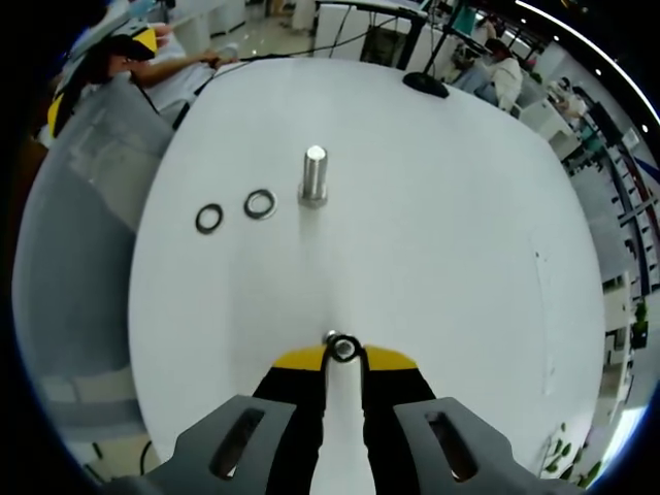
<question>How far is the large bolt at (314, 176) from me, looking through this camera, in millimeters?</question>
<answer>180</answer>
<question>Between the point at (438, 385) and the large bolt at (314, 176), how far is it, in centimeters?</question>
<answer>23.8</answer>
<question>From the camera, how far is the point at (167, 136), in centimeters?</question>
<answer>23.8</answer>
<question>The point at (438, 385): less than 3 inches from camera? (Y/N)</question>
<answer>N</answer>
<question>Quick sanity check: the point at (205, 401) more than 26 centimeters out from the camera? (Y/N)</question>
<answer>N</answer>
